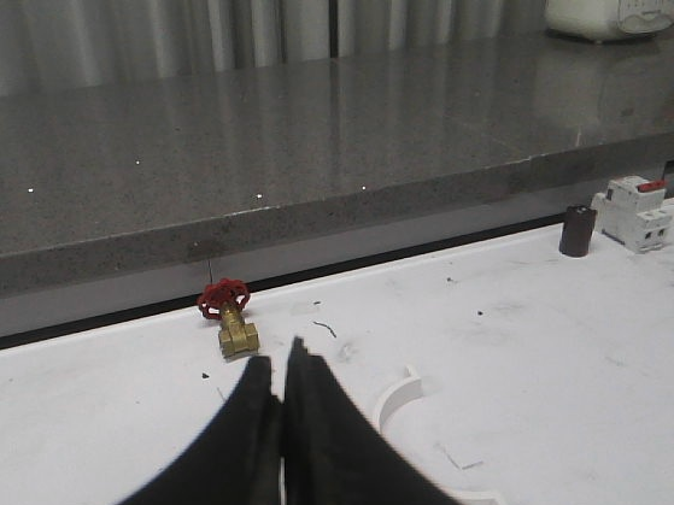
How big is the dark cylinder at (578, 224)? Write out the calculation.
Actual size ≈ 5.8 cm
Opposite edges: (570, 256), (583, 205)
Size in the image = √((583 − 570)² + (256 − 205)²) = 53 px
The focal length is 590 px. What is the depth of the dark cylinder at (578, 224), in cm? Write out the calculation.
Depth = focal length × actual size / size in the image = 590 × 5.8 / 53 = 64.6 cm
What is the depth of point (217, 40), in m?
1.098
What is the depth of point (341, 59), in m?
1.164
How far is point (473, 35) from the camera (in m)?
1.284
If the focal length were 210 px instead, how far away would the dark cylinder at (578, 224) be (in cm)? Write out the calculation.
Depth = focal length × actual size / size in the image = 210 × 5.8 / 53 = 23.0 cm
